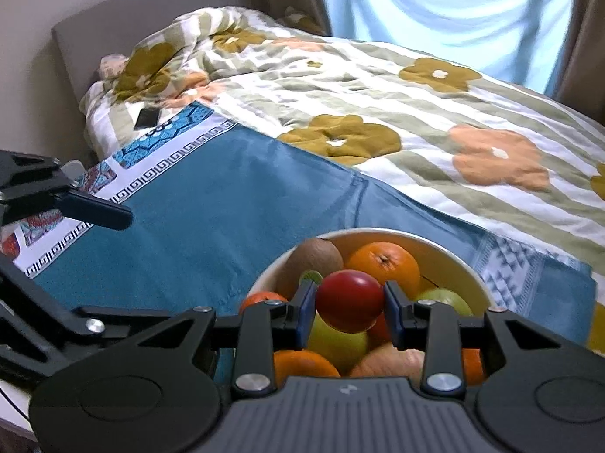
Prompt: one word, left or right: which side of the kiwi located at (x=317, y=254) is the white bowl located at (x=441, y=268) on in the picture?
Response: right

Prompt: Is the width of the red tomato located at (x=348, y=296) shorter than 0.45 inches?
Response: no

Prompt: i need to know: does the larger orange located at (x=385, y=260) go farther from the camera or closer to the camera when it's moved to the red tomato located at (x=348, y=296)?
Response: closer

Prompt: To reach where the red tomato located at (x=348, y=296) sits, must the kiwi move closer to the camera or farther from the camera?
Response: closer

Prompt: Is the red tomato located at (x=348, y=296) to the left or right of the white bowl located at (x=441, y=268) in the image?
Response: left

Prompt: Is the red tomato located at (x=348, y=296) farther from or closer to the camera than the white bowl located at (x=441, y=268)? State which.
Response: closer

